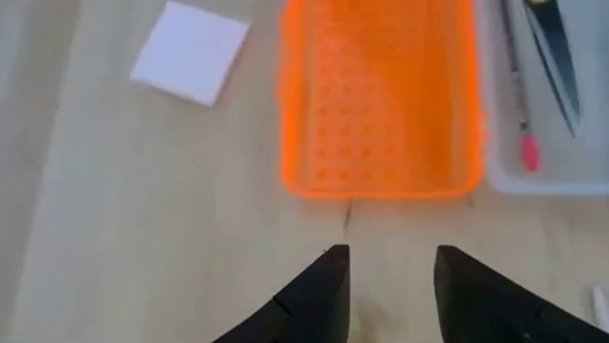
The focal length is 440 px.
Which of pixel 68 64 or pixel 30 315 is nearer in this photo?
pixel 30 315

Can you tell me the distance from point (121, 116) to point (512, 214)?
1.015ft

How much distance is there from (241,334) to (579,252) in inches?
11.84

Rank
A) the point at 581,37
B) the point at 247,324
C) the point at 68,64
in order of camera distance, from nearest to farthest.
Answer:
the point at 247,324 → the point at 581,37 → the point at 68,64

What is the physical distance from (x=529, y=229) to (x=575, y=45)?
0.153 meters

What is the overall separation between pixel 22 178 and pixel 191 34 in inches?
6.82

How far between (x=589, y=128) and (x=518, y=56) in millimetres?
77

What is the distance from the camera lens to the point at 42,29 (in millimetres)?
405

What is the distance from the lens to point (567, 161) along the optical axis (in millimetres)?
303

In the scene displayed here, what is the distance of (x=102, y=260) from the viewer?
1.099 feet

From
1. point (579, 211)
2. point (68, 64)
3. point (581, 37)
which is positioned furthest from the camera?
point (68, 64)

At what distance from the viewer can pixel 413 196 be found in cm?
30.3

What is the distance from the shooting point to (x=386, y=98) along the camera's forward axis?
33.6 cm

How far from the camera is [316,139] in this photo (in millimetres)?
335

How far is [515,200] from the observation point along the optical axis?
0.303 m

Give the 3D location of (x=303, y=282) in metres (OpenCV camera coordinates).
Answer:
(0.000, 0.021, 0.084)

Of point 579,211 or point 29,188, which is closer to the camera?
point 579,211

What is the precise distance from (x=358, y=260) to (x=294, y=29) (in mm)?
189

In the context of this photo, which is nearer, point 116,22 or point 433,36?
point 433,36

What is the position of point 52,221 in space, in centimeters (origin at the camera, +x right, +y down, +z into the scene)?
(-18.8, 3.8, 35.0)

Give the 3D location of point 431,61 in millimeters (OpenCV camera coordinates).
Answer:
(99, -85, 340)

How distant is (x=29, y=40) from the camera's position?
403 millimetres

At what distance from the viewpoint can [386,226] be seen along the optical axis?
311 millimetres
